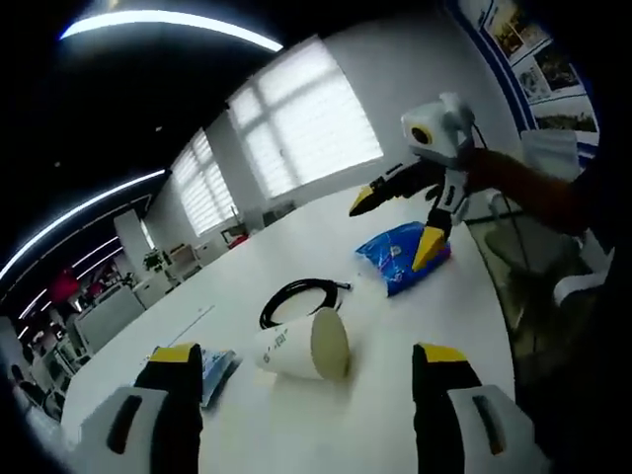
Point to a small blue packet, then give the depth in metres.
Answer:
(217, 363), 0.224 metres

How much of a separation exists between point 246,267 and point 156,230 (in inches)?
246.44

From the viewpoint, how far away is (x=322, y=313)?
0.615ft

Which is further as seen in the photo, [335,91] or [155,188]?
[155,188]

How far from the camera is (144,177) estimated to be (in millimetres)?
3171

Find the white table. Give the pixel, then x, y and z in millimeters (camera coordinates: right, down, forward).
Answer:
[449, 321], at (144, 75, 176)

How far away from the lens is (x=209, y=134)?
292.5 cm

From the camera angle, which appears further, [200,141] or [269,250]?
[200,141]

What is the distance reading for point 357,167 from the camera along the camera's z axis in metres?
2.125

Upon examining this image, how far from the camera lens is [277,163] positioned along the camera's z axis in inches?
103.41

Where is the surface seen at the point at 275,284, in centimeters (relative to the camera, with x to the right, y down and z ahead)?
(-8.3, 7.8, 45.7)

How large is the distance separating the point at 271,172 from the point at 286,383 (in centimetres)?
287.9

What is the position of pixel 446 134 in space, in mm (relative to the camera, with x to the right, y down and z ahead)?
(132, -113, 151)

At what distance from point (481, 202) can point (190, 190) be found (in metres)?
5.005

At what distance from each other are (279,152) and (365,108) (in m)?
1.265

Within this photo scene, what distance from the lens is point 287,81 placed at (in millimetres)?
1986

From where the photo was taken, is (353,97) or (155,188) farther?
(155,188)

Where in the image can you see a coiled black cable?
[296,296]

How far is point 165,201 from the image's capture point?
450.0cm

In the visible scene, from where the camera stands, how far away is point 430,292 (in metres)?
0.232

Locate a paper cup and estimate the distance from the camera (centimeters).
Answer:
(301, 346), 16.1 centimeters

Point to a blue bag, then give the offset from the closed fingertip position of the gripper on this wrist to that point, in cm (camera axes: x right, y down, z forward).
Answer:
(400, 255), offset (12.3, -4.3, 14.6)
